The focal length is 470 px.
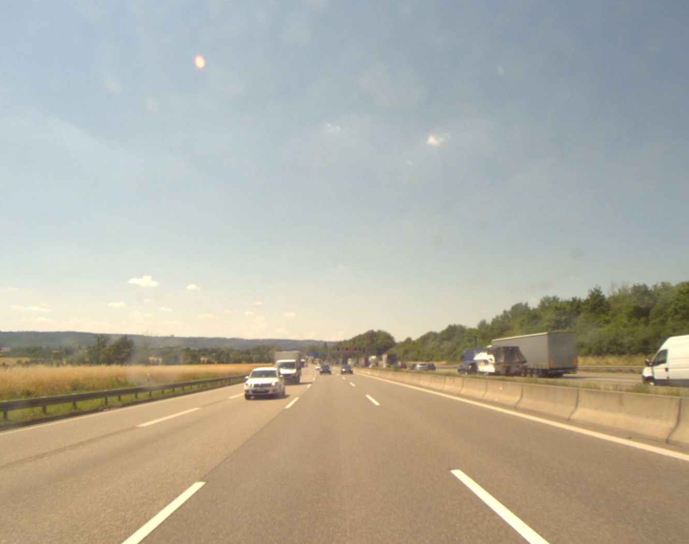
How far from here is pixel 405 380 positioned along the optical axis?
37033 millimetres

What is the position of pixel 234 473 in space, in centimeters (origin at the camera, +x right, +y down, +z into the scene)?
(-178, 323, 706)

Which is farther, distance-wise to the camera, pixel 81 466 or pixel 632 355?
pixel 632 355

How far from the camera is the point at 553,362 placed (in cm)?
3980

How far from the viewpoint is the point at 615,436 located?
940cm

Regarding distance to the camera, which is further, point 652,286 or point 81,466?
point 652,286

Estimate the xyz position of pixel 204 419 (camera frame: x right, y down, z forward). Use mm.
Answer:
(-4727, 4948, 15046)

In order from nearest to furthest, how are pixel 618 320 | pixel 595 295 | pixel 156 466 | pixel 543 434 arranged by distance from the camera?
1. pixel 156 466
2. pixel 543 434
3. pixel 618 320
4. pixel 595 295

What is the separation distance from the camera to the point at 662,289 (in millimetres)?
66629

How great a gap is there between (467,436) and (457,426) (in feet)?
5.14

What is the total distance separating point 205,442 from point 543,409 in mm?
9302

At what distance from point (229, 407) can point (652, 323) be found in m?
54.9

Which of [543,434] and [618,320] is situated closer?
[543,434]

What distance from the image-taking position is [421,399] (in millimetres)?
20603

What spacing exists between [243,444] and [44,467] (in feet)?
12.4

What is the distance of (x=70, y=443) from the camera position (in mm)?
10878

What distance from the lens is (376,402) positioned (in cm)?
1993

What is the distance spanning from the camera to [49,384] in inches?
836

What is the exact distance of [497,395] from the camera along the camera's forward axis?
55.4ft

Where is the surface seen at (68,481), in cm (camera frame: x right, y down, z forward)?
(-435, 328, 681)

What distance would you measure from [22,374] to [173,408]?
9506mm

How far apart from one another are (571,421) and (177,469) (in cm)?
926

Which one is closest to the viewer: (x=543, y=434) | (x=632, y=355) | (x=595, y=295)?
(x=543, y=434)
